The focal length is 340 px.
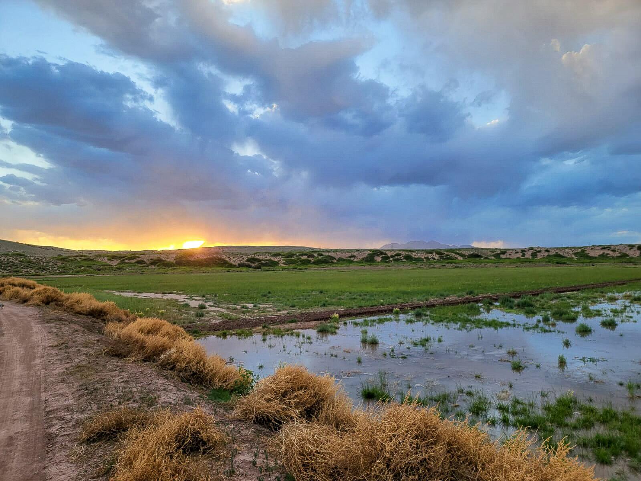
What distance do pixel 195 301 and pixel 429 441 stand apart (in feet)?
97.3

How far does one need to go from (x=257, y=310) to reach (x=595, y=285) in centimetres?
3983

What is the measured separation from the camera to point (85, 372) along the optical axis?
10.4 metres

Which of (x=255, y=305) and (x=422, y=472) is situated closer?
(x=422, y=472)

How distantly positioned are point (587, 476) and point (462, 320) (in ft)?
58.4

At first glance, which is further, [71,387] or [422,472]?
[71,387]

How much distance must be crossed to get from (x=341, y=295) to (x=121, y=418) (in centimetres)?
2910

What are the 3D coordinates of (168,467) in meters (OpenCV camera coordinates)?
(-2.26, 3.36, 5.08)

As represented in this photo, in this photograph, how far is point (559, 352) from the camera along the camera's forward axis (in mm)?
13984

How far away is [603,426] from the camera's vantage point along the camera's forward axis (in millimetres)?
7609

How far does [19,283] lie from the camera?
34.2 m

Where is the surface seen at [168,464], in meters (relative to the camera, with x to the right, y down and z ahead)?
(-2.27, 3.34, 5.11)

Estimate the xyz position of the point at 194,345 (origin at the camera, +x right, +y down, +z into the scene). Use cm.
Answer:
(-444, 368, 1204)

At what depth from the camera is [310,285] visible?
46.9 meters

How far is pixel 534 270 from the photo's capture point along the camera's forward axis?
73.5m

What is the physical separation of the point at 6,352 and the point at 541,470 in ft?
52.4

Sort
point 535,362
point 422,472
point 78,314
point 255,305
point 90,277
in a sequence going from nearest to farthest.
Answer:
point 422,472 < point 535,362 < point 78,314 < point 255,305 < point 90,277

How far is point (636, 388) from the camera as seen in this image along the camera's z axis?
998 cm

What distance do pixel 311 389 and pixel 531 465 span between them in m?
4.66

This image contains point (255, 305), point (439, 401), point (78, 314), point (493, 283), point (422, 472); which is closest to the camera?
point (422, 472)

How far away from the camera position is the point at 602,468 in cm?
610

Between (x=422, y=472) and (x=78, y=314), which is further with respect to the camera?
(x=78, y=314)

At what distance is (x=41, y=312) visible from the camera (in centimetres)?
2034
